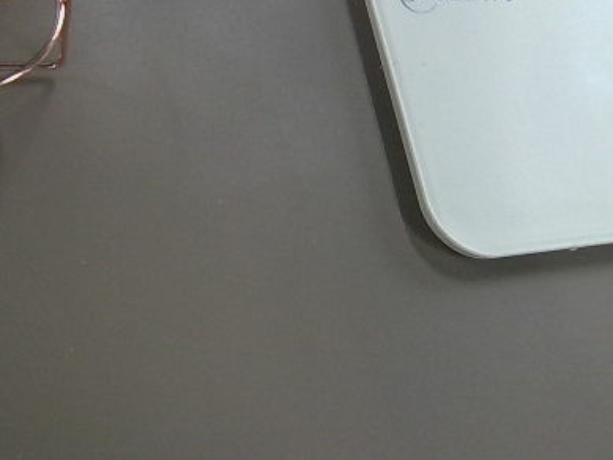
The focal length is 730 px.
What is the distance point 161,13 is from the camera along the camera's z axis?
0.387 meters

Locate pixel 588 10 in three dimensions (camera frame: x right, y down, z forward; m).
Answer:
(0.188, -0.148, 0.504)

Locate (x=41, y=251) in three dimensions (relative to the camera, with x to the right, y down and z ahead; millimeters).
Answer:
(-120, 10, 325)

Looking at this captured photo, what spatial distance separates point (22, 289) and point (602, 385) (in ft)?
0.999

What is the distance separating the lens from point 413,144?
40.4 cm

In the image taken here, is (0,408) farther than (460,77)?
No

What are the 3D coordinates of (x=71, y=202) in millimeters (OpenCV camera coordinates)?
(-110, -13, 337)

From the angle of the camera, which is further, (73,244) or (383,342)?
(383,342)

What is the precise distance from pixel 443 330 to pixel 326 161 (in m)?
0.106

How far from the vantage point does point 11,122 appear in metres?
0.338

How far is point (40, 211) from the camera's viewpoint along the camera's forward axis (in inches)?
13.01

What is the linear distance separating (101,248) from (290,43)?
162 mm

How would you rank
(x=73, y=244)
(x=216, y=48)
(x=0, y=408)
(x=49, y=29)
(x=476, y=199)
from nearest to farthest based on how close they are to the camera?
(x=0, y=408) → (x=73, y=244) → (x=49, y=29) → (x=216, y=48) → (x=476, y=199)

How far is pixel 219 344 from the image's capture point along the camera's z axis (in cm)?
34.2

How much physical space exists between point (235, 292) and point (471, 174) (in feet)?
0.522

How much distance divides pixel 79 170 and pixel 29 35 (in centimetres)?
7.7

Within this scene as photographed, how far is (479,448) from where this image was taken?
1.227ft

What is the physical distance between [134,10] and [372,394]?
233mm

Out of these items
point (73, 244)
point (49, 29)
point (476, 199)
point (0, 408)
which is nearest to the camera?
point (0, 408)

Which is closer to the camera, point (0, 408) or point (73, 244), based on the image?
point (0, 408)

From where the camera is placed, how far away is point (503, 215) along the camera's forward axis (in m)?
0.424

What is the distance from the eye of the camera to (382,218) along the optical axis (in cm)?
39.6

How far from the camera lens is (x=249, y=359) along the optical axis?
345mm
